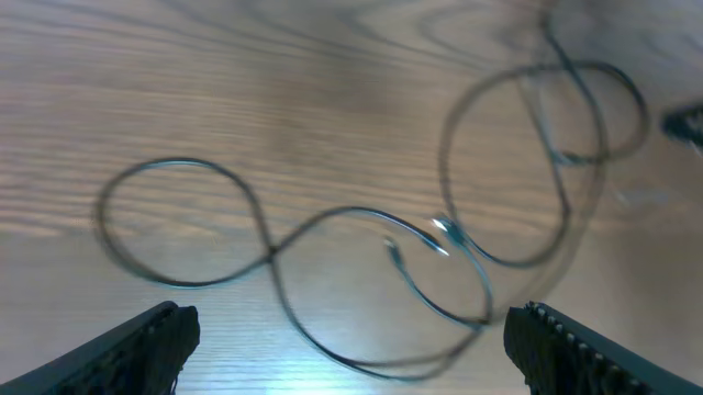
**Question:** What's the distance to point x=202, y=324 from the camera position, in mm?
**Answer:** 337

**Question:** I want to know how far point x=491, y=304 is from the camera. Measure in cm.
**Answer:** 39.8

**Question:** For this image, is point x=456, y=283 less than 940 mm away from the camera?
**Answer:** yes

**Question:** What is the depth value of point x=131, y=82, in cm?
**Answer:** 35.2

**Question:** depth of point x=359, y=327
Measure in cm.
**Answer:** 36.6

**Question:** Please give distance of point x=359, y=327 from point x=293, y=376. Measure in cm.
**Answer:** 7.9

